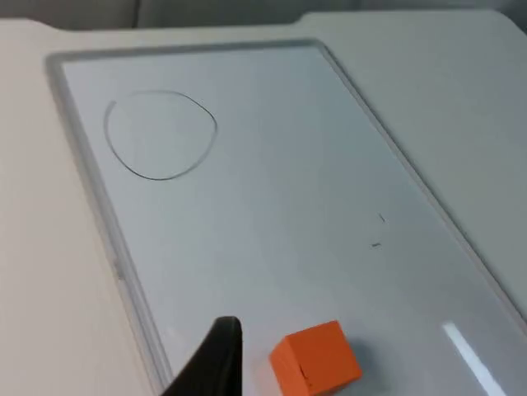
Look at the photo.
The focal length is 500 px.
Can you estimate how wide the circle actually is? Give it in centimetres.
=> ~11.6 cm
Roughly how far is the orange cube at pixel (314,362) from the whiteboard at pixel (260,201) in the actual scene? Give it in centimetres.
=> ~19.3 cm
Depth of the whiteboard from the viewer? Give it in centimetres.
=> ~52.6 cm
